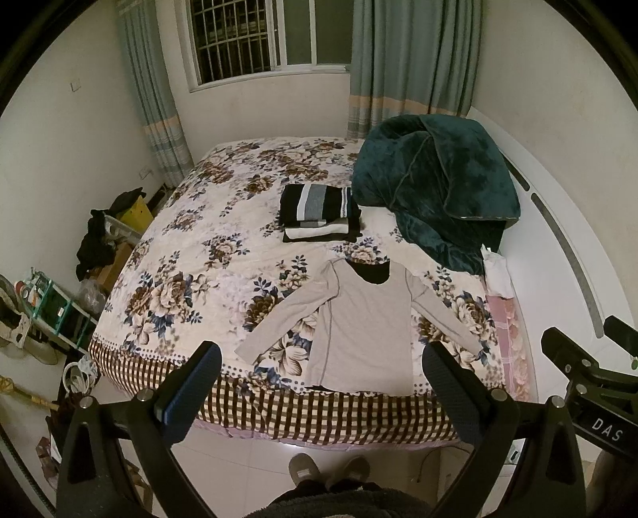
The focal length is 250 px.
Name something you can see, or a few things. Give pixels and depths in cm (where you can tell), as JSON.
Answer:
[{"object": "white headboard", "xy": [558, 255]}, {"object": "grey long-sleeved shirt", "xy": [363, 323], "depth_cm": 76.7}, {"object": "flowered bedspread", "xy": [191, 255], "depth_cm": 94.7}, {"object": "dark green blanket", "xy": [435, 179], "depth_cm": 92.3}]

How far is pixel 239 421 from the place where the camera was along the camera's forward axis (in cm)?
59.1

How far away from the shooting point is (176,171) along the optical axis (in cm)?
202.2

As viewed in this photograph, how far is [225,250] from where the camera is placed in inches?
37.52

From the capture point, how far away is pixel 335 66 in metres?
1.27

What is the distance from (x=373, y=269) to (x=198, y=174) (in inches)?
49.61

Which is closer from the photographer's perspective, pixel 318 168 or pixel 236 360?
pixel 236 360

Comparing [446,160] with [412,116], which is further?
[412,116]

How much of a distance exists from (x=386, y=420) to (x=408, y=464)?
2.580ft

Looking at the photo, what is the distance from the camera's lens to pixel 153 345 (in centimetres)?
70.9

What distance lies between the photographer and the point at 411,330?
743mm

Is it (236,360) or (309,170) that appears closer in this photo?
(236,360)

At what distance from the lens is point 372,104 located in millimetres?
1353

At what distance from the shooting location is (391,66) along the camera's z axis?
111.1 centimetres

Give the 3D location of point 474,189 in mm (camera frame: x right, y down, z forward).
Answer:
(634, -331, 812)

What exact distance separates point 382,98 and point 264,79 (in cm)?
87.1

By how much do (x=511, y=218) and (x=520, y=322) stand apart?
0.43m

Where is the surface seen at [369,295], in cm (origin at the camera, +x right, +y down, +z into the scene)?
(17.5, 8.4, 82.8)
